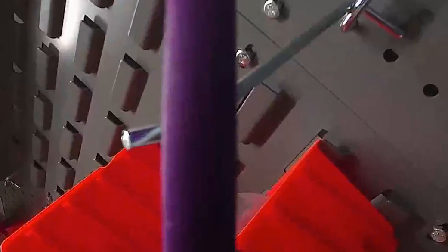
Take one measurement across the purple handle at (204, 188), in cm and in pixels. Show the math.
Real size ≈ 1.4 cm
Opposite edges: (161, 188), (235, 188)
Size in pixels = 235 - 161 = 74 px
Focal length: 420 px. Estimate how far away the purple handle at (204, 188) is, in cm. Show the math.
Distance = focal length · real size / size in pixels = 420 · 1.4 / 74 = 7.9 cm
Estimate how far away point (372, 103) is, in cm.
21.7
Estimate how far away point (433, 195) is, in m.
0.218
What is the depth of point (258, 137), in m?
0.280
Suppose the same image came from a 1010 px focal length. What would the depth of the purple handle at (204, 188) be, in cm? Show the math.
Distance = focal length · real size / size in pixels = 1010 · 1.4 / 74 = 19.1 cm
